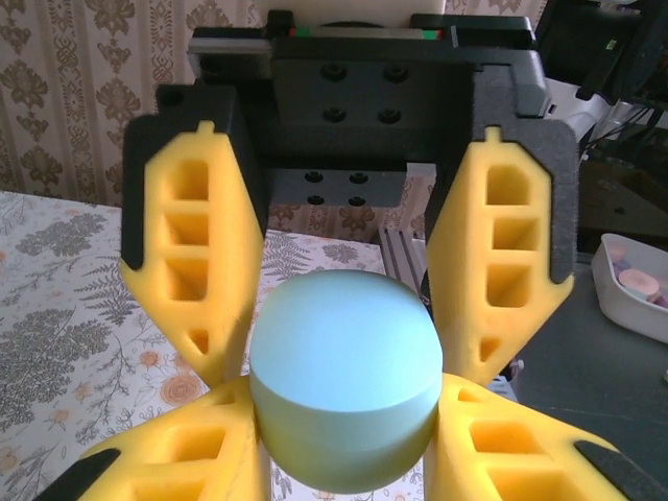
- Distance of the case located at (x=344, y=356) from camera < 0.03 m? Format: JSON
- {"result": false}
- Straight-line distance, the white tray located at (x=631, y=287) to the case located at (x=344, y=356), in metres? Format: JSON
- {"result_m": 0.800}
- what depth is the white tray located at (x=631, y=287) at
Use metres. Format: JSON
- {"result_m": 0.693}
- I'd like the distance from the camera to the surface at (x=320, y=24). Use metres. Format: JSON
- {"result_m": 0.121}
- What is the true 3D distance from the surface at (x=127, y=242) to the surface at (x=627, y=337), in metres? Format: JSON
- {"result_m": 0.762}
